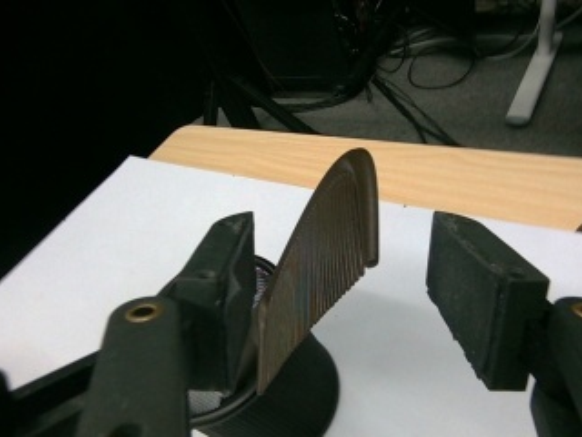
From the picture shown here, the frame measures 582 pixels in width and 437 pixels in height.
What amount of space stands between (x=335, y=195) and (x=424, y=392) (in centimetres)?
17.2

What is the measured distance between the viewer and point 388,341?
257mm

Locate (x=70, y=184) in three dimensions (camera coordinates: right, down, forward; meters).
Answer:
(-0.663, -0.101, 1.210)

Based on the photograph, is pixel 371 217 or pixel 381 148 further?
pixel 381 148

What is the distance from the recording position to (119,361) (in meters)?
0.06

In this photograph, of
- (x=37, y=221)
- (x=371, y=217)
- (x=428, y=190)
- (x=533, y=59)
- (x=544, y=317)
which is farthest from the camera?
(x=533, y=59)

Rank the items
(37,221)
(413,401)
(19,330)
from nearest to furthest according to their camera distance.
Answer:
(413,401) → (19,330) → (37,221)

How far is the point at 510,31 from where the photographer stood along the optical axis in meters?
1.54

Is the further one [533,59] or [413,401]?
[533,59]

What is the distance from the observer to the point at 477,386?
220 millimetres

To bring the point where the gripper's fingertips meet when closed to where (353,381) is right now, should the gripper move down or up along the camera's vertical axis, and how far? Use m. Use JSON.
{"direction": "down", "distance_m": 0.095}

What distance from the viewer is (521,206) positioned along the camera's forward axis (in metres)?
0.31

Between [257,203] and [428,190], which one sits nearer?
[428,190]

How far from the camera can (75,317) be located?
1.240 ft

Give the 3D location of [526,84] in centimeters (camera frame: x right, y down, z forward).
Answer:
(78.0, -44.3, 126.7)

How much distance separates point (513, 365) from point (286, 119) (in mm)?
1499

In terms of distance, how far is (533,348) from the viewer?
0.223 feet

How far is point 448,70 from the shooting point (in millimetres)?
1528

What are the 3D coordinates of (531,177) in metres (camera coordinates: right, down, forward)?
(0.206, -0.035, 0.327)

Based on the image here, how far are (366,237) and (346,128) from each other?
149.1 centimetres

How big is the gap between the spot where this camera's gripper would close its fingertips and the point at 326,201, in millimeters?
16

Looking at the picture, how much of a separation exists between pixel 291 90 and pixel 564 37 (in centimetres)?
106.7

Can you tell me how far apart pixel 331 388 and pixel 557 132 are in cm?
124.5

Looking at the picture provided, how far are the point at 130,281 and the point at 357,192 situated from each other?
340 millimetres

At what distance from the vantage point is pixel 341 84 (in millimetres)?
1609

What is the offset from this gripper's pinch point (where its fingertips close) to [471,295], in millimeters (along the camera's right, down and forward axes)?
(24, 8, -32)

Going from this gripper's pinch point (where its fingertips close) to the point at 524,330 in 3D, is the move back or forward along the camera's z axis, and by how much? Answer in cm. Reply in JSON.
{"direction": "back", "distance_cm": 4.2}
